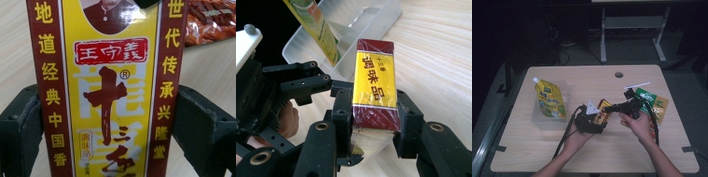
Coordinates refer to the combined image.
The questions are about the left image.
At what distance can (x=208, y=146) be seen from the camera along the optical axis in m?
0.072

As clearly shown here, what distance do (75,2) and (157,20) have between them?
1.06 inches

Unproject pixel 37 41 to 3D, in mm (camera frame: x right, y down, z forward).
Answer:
(-26, -16, 63)

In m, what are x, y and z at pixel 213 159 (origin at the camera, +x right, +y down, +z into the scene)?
(0.031, 0.024, 0.073)

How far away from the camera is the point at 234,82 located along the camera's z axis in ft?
0.718

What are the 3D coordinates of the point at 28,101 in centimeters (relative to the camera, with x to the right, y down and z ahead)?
(-3.3, 0.5, 7.0)

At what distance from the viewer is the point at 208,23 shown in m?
0.246

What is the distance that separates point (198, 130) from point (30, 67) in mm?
170

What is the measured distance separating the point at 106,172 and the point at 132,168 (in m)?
0.011

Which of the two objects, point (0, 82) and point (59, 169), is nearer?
point (59, 169)

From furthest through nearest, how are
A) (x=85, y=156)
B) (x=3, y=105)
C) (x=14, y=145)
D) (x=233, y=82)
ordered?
(x=233, y=82)
(x=3, y=105)
(x=85, y=156)
(x=14, y=145)

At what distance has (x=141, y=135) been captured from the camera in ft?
0.282

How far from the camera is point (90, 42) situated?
0.067 m

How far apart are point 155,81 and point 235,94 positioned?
0.548ft

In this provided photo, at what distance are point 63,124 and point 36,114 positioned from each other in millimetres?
11

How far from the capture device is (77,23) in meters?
0.063

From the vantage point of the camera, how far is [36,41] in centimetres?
6.3

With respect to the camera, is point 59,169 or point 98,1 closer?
point 98,1

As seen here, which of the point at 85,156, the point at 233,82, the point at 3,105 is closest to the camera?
the point at 85,156

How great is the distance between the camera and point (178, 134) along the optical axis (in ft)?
0.280

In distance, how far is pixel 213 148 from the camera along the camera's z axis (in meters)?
0.071

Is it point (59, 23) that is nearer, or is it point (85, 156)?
point (59, 23)

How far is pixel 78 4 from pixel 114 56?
21mm
